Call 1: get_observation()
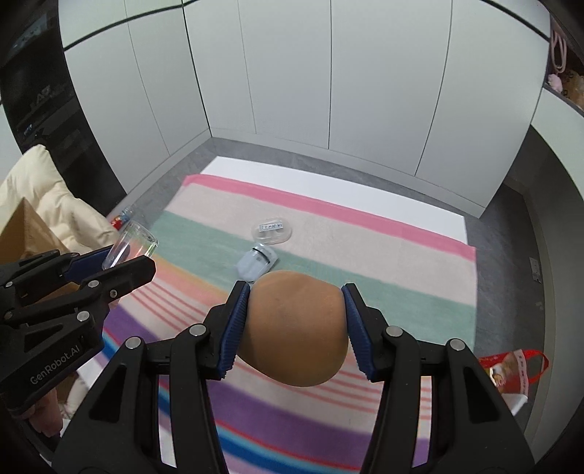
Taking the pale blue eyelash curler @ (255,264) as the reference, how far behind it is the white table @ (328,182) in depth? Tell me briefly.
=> 11.0 centimeters, approximately.
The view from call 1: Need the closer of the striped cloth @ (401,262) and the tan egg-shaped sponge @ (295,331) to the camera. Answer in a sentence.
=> The tan egg-shaped sponge is nearer the lens.
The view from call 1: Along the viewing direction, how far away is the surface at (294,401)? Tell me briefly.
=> Roughly 19.5 centimeters.
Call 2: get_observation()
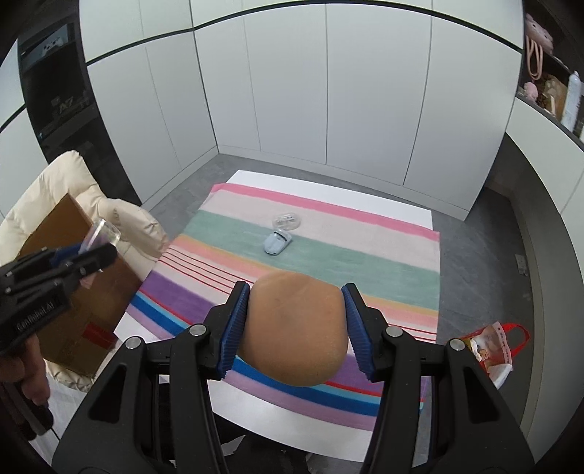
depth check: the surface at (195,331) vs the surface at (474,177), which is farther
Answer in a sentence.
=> The surface at (474,177) is the more distant one.
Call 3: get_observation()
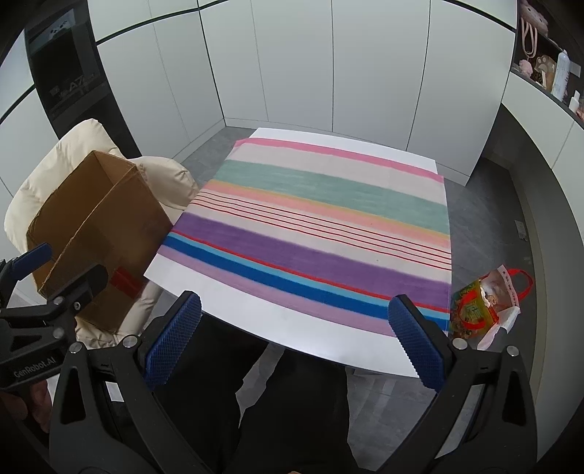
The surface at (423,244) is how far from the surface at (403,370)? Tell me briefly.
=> Somewhere around 23.1 centimeters.
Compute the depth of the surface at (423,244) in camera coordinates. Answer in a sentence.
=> I'd estimate 37.1 centimeters.
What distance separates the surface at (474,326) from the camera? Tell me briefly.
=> Roughly 46.1 centimeters.
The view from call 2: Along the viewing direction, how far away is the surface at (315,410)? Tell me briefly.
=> Roughly 23.9 centimeters.
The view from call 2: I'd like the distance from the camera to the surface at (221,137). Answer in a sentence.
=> Its depth is about 154.3 centimeters.
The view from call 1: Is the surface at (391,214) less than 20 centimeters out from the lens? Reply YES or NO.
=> NO.
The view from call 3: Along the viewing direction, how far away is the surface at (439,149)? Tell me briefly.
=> Maybe 102.0 centimeters.
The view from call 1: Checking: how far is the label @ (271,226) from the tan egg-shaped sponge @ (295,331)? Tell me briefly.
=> About 25.8 centimeters, straight-line.
